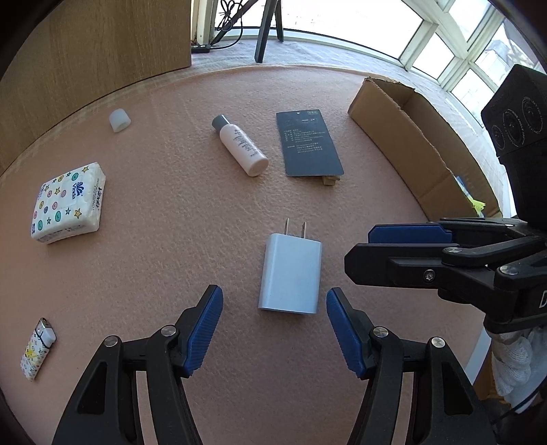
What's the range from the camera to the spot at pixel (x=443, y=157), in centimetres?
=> 26.0 cm
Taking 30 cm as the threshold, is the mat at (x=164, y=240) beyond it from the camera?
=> nope
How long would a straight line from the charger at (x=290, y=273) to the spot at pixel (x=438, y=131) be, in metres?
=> 0.360 m
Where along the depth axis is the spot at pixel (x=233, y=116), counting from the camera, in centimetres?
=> 19.5 cm
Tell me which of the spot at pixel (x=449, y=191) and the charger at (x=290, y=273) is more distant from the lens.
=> the spot at pixel (x=449, y=191)
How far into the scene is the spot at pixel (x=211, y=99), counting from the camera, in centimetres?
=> 20.0 cm
